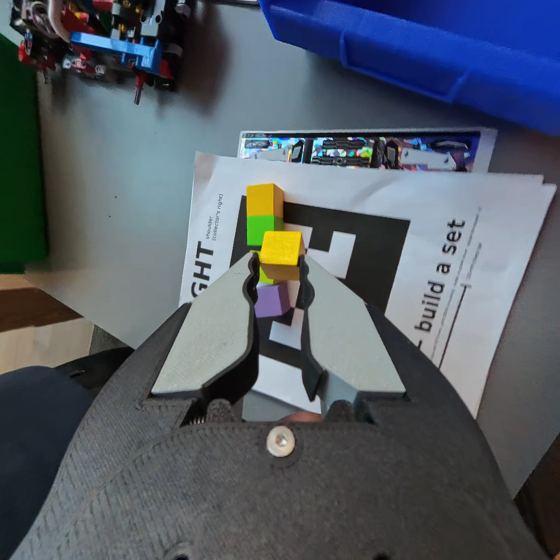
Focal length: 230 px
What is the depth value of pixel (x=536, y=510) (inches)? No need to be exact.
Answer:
About 24 in.
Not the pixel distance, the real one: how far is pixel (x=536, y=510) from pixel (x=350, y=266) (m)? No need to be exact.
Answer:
About 0.94 m.
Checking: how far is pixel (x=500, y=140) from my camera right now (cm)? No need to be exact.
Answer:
About 16 cm.
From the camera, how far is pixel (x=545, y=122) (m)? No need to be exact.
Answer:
About 0.13 m.
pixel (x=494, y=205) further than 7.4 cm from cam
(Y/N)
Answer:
Y.
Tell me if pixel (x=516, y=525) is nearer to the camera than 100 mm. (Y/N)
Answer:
Y.
